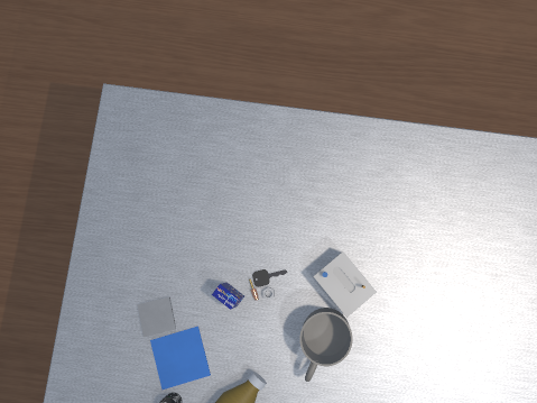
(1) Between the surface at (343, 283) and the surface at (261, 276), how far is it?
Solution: 6 inches
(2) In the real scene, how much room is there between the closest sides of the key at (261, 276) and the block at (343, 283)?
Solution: 2 inches
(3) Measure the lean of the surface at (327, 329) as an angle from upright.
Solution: 90 degrees
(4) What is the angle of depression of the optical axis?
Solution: 82 degrees
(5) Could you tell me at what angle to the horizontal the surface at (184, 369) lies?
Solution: 0 degrees
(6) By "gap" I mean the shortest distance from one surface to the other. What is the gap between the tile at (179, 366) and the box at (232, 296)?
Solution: 3 inches
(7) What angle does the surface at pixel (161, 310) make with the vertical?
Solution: 90 degrees
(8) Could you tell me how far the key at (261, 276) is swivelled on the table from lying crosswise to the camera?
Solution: 13 degrees
